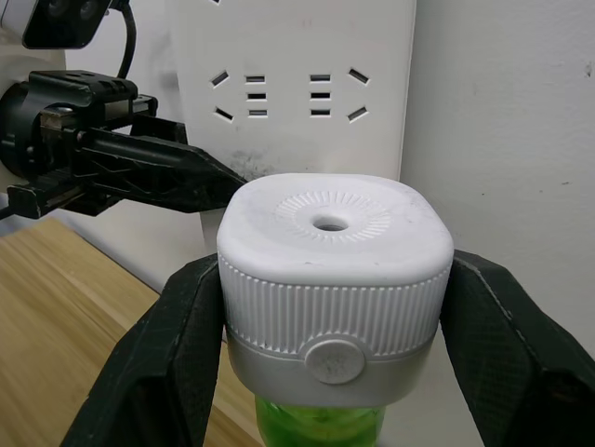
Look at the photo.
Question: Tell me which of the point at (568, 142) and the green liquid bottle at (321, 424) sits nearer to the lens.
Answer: the green liquid bottle at (321, 424)

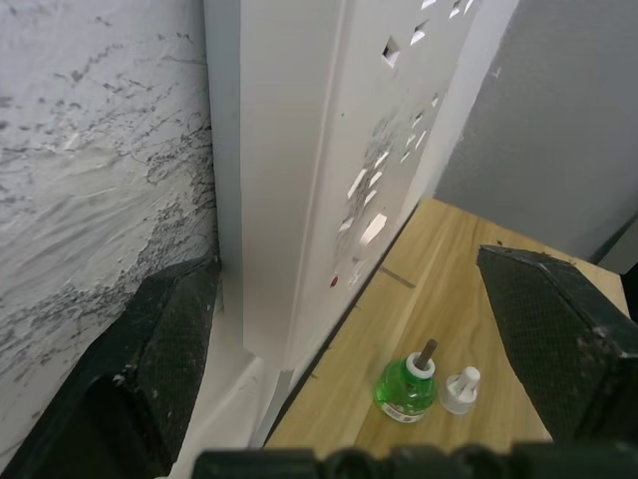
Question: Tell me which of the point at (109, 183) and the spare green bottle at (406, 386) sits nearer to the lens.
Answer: the point at (109, 183)

